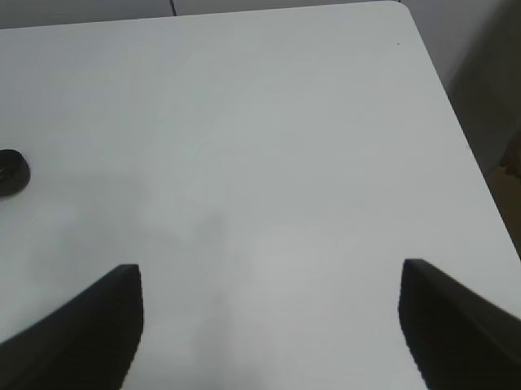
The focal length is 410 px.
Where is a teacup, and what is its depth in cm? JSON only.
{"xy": [12, 172], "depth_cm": 41.0}
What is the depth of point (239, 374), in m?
0.318
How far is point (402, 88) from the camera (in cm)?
52.5
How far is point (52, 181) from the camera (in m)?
0.429
